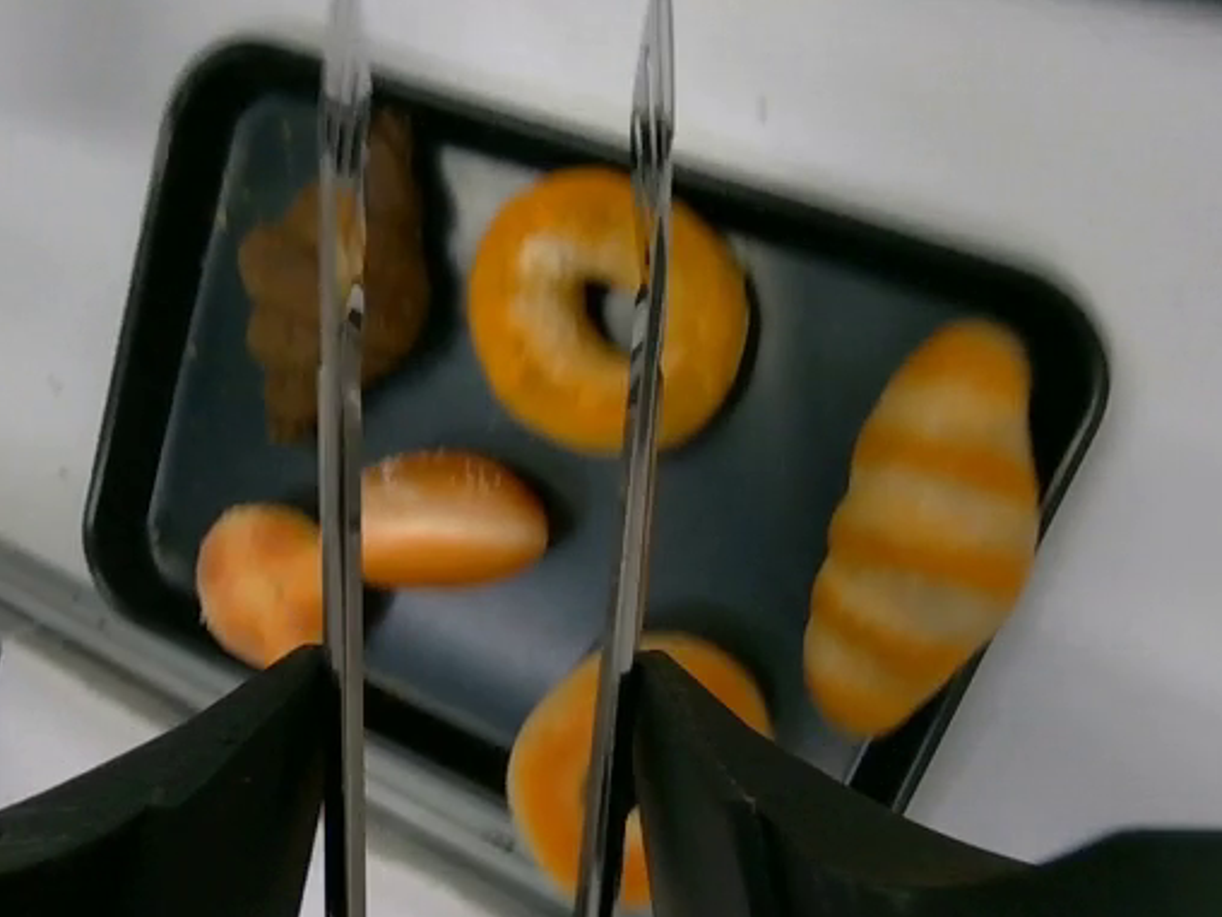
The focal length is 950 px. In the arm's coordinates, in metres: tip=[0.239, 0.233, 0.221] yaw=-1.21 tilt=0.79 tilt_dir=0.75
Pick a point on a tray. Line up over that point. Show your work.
Tray: at (761, 458)
Going straight down, the gripper lands at: (709, 517)
Offset right in the image ≈ 0.018 m
Offset up in the image ≈ 0.021 m
Image right, in the arm's axes = (cos(yaw), sin(yaw)) = (cos(-1.21), sin(-1.21)) = (0.353, -0.936)
Image up, in the arm's axes = (-sin(yaw), cos(yaw)) = (0.936, 0.353)
Move = offset right * image right + offset up * image up = 0.018 * (0.353, -0.936) + 0.021 * (0.936, 0.353) = (0.026, -0.009) m
New position = tip + move = (0.239, 0.233) + (0.026, -0.009) = (0.265, 0.224) m
Length of the move = sqrt(0.026^2 + (-0.009)^2) = 0.028 m
Already lined up (within 0.02 m)? 0.028 >= 0.02, so no
